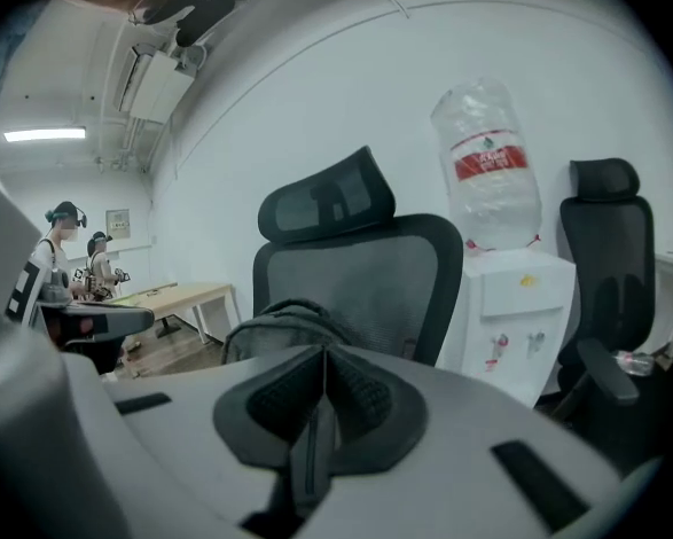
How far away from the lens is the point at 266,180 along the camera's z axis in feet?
2.282

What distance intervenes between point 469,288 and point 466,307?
43 millimetres

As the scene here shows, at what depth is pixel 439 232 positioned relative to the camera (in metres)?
0.220

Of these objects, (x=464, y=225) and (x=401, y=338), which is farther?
(x=464, y=225)

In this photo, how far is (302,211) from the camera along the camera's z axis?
1.133 feet

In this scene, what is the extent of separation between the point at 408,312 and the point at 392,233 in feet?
0.398

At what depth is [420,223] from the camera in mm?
234

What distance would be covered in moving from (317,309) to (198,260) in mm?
1346

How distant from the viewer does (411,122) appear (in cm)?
42.1

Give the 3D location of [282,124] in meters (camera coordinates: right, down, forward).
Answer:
(-0.231, -0.637, 0.599)

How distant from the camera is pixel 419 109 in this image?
397 mm

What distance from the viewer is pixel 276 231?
1.258ft

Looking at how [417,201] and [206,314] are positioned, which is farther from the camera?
[206,314]

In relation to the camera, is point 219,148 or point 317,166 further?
point 219,148

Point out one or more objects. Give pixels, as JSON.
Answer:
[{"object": "clear bottle", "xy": [497, 141]}]

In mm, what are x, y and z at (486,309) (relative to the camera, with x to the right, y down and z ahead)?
(302, 82, 286)

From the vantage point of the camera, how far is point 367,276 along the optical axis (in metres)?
0.277

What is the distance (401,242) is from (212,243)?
1.192 m
